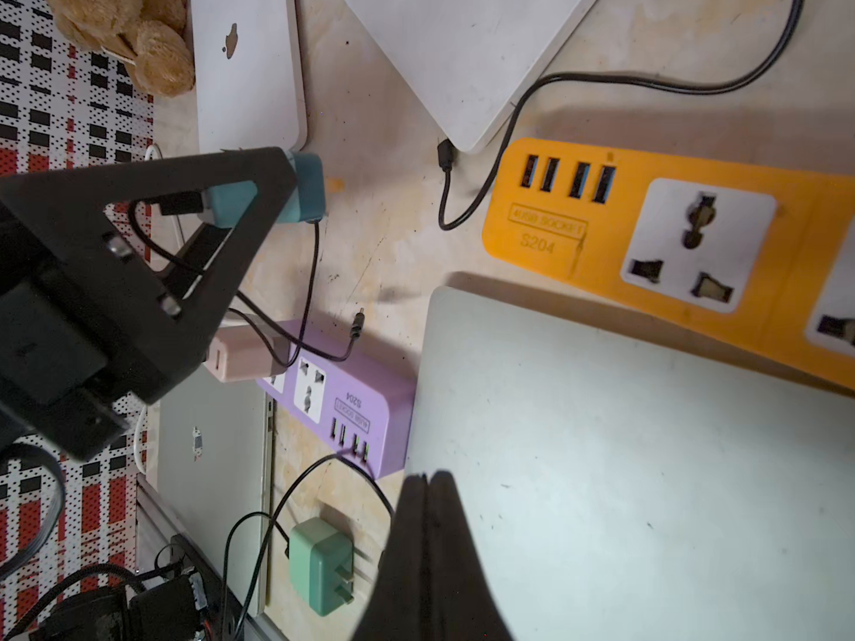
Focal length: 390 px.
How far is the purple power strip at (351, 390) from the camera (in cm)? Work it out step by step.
Physical span ≈ 5.9 cm
Edge pixels: (320, 439), (372, 359)
Span in pixels = sqrt((372 - 320)^2 + (439 - 359)^2) = 95 px
Distance from the camera = focal length * physical span / span in pixels = 390 * 5.9 / 95 = 24.2 cm
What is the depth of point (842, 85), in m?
0.126
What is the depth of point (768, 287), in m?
0.114
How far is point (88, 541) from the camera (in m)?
0.634
